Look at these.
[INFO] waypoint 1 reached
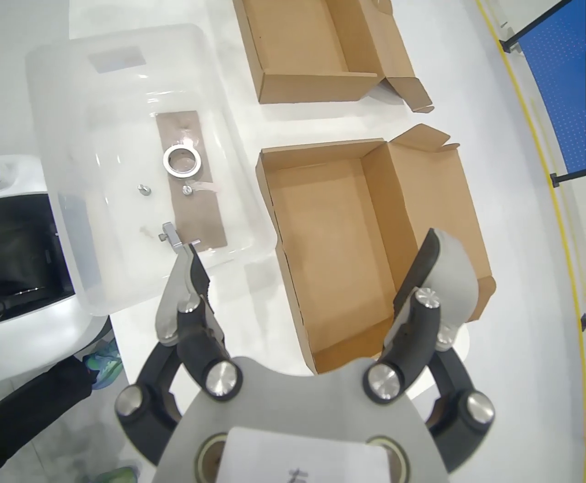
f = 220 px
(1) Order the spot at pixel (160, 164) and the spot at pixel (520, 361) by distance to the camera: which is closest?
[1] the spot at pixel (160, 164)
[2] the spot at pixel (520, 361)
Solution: [1]
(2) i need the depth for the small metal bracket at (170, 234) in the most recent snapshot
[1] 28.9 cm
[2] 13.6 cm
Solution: [1]
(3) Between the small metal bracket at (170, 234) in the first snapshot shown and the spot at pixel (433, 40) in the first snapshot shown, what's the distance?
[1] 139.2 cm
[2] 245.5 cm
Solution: [2]
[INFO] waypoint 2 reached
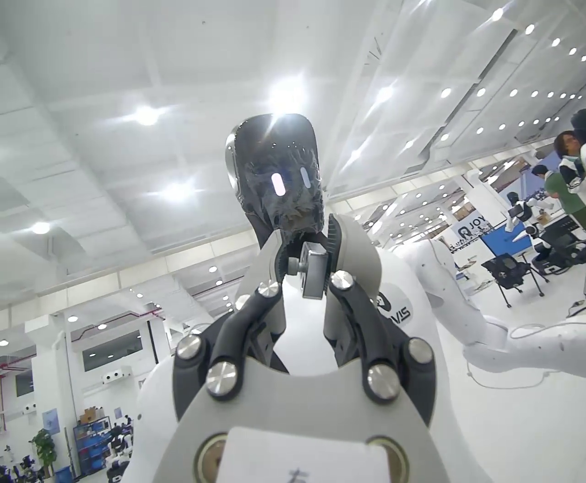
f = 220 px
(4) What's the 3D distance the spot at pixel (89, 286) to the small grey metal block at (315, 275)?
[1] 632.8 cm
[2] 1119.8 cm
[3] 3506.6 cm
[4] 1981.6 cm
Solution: [1]
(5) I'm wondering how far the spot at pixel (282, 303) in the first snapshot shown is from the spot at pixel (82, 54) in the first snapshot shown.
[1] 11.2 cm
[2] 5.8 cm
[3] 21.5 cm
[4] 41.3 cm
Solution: [4]
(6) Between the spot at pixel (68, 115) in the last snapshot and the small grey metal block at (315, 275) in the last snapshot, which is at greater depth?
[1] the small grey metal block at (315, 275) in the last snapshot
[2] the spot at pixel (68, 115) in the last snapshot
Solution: [2]
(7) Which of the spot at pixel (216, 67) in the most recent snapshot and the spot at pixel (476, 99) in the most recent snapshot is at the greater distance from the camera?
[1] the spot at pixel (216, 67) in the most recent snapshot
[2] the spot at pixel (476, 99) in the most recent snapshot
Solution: [2]
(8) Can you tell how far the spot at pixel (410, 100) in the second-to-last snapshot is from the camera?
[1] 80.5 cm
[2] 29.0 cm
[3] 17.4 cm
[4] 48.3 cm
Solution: [4]
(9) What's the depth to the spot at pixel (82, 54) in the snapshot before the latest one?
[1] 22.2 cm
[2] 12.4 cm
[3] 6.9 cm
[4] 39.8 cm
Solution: [1]
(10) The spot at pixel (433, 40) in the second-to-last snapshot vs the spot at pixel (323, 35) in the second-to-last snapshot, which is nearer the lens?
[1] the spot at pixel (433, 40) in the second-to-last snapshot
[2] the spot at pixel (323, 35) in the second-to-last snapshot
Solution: [2]
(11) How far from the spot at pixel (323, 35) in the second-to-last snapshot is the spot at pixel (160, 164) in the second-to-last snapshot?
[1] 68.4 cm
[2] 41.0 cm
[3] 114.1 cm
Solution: [2]
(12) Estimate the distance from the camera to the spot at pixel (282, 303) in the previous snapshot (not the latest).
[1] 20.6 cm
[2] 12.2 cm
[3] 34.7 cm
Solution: [3]
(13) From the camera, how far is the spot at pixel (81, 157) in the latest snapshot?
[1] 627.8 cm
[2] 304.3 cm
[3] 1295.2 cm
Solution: [2]
